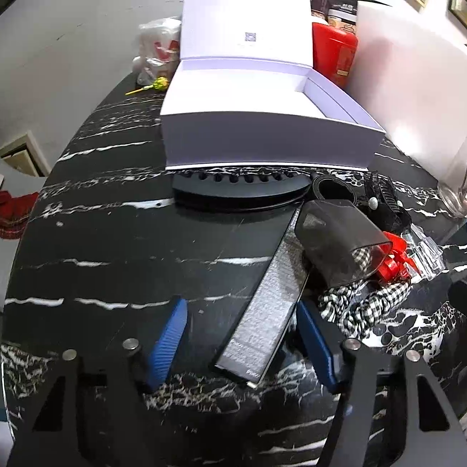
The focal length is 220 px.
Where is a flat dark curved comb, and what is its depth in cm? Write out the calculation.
Pixel: (240, 190)
Opposite edges: (241, 211), (242, 174)
Apparent size = √((242 − 241)² + (211 − 174)²) = 37 px
True size ≈ 2.9 cm
Distance from the camera = focal length × true size ÷ apparent size = 220 × 2.9 ÷ 37 = 17.2 cm
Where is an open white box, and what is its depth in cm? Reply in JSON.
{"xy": [269, 119], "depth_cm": 15.9}
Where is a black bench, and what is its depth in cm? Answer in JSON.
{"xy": [104, 252], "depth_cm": 14.4}
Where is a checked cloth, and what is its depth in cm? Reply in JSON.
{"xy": [366, 305], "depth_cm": 11.1}
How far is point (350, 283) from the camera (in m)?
0.119
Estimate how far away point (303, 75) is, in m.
0.292
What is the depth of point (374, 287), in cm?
14.7
